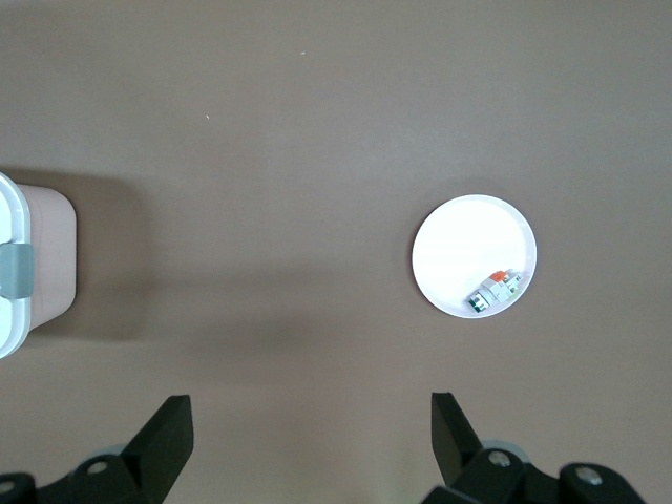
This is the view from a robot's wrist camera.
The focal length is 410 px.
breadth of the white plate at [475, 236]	183 mm.
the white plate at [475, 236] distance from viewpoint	609 mm.
